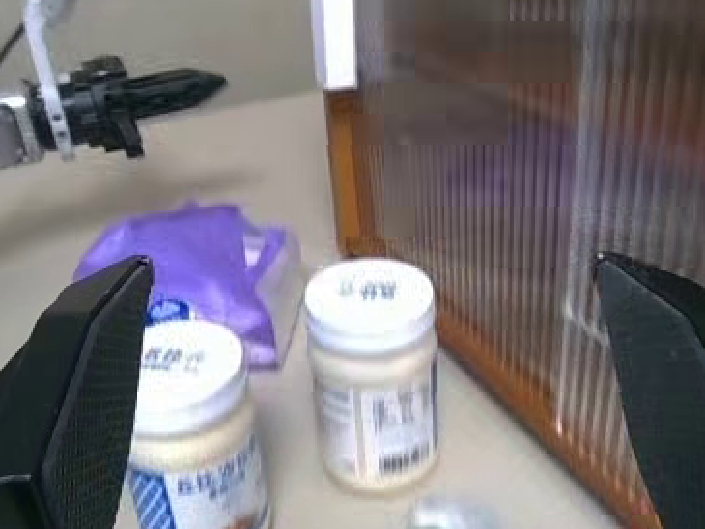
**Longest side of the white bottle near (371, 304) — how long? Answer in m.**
0.102 m

